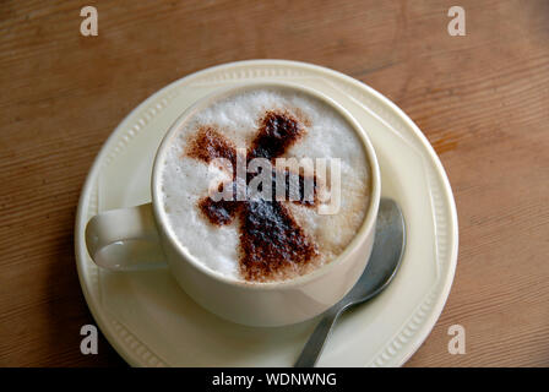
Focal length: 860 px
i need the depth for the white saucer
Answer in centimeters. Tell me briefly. Roughly 35.3 cm.
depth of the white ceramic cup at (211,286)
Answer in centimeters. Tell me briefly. Approximately 33.2 cm.
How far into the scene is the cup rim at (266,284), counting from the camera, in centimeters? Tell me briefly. Approximately 32.5 cm.
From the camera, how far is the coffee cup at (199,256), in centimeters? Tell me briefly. Around 33.7 cm.
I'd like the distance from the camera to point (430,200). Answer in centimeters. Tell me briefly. Maybe 38.2 cm.
